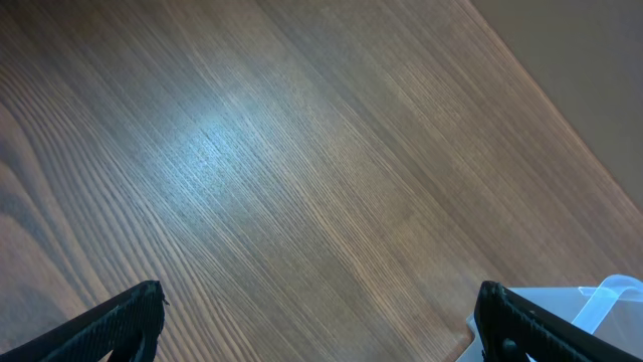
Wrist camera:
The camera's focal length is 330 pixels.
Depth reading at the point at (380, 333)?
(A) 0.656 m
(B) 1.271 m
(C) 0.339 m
(C) 0.339 m

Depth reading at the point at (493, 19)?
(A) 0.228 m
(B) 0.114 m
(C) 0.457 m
(C) 0.457 m

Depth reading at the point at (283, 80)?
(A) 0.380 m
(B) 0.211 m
(A) 0.380 m

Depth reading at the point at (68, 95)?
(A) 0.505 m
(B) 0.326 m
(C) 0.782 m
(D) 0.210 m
(B) 0.326 m

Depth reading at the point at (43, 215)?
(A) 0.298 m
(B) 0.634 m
(A) 0.298 m

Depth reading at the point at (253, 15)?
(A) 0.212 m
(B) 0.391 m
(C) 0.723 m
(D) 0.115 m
(B) 0.391 m

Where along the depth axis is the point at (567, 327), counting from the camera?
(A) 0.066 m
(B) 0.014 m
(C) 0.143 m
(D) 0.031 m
(A) 0.066 m

